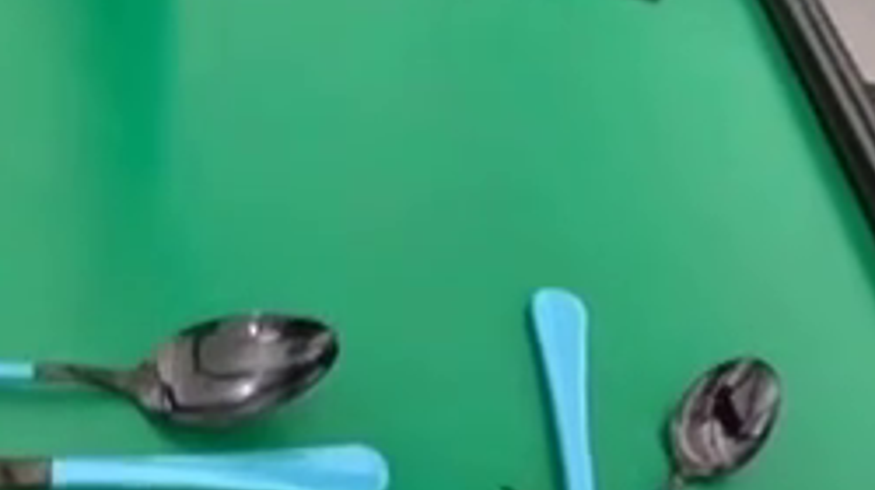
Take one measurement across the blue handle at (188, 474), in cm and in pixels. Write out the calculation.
Actual size ≈ 10.0 cm
Opposite edges: (54, 474), (386, 474)
Apparent size = 386 - 54 = 332 px
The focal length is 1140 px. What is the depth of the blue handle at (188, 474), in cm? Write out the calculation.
Depth = focal length × actual size / apparent size = 1140 × 10.0 / 332 = 34.3 cm
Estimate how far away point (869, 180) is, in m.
0.548
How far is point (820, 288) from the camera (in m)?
0.499
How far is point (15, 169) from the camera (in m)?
0.393
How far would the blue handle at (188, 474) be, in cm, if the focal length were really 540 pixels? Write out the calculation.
Depth = focal length × actual size / apparent size = 540 × 10.0 / 332 = 16.3 cm
